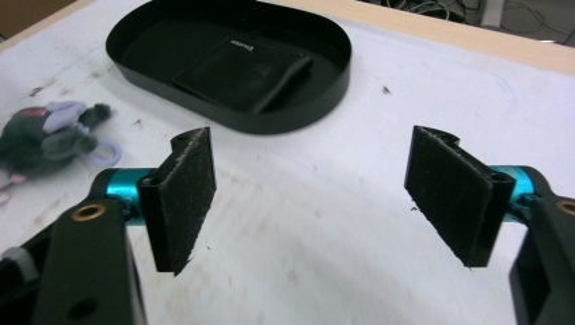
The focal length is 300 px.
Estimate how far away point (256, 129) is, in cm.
25.8
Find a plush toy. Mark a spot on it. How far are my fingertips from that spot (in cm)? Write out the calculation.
Where the fingertips would meet: at (310, 179), depth ≈ 11.2 cm
Plush toy: at (46, 137), depth ≈ 23.7 cm
Ahead = object depth - fingertip depth = 23.7 - 11.2 = 12.5 cm
Right of the fingertips ≈ -20.3 cm
Down from the fingertips ≈ -2.7 cm
Distance = √(ahead² + right² + down²) = √(12.5² + (-20.3)² + (-2.7)²) = 24.0 cm
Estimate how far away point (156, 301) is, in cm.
19.4
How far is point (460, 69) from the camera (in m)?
0.28
